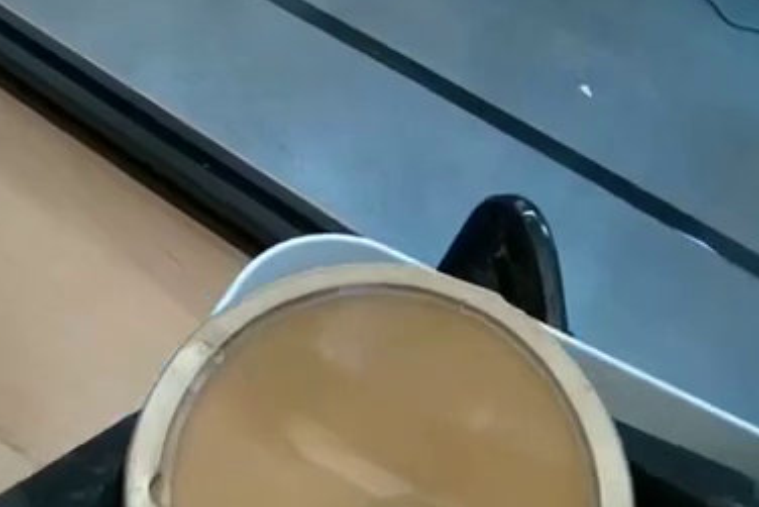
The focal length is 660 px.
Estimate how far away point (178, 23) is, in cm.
161.7
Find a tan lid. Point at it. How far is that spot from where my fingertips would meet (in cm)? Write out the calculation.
Where the fingertips would meet: at (352, 435), depth: about 10.9 cm
Tan lid: at (378, 491), depth: about 7.7 cm
Forward = object depth - fingertip depth = 7.7 - 10.9 = -3.2 cm
Right of the fingertips: about 0.0 cm
Down from the fingertips: about 0.1 cm
Total distance = sqrt(forward^2 + right^2 + down^2) = sqrt((-3.2)^2 + 0.0^2 + 0.1^2) = 3.2 cm
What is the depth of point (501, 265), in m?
0.219
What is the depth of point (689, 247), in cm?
143.1
